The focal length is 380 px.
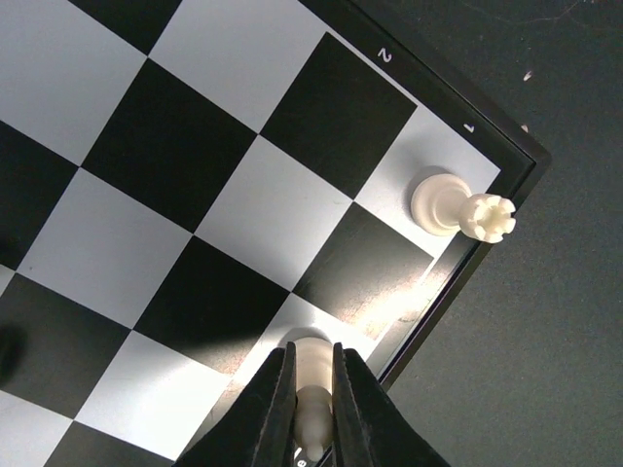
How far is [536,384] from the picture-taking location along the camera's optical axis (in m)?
0.154

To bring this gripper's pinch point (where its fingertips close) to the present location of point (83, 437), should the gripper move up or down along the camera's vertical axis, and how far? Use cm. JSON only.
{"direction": "down", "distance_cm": 2.4}

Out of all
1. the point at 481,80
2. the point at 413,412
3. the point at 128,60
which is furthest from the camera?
the point at 413,412

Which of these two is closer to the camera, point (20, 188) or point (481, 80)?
point (20, 188)

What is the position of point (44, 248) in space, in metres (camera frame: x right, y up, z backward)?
(-0.068, -0.003, -0.095)

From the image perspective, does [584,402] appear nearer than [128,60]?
No

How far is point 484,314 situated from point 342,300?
6.4 cm

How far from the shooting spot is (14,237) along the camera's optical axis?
0.093 metres

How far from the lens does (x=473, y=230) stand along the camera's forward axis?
0.086 metres

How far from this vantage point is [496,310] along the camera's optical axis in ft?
0.470

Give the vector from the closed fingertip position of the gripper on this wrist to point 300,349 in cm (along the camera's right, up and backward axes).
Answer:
(-0.4, 0.0, -1.5)

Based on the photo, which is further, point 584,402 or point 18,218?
point 584,402

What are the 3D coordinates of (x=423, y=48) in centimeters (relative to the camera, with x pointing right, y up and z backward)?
(3.0, 5.1, -10.3)

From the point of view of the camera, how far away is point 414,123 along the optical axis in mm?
106

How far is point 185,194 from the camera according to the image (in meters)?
0.099

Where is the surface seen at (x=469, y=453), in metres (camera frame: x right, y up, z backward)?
(0.065, -0.089, -0.156)

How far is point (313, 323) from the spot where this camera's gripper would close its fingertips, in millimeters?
19

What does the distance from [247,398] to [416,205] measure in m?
0.069

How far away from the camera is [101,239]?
0.097 meters

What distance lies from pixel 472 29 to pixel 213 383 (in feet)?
0.441

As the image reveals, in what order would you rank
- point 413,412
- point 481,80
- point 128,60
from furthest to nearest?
point 413,412, point 481,80, point 128,60

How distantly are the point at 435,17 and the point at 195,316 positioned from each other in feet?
0.375

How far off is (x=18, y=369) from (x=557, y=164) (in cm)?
17.9

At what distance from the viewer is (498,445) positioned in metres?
0.157

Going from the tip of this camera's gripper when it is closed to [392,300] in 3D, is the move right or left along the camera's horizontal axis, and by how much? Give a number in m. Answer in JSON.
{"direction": "right", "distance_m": 0.024}

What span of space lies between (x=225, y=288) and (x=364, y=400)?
0.055m

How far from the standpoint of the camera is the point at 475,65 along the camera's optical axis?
0.122 m
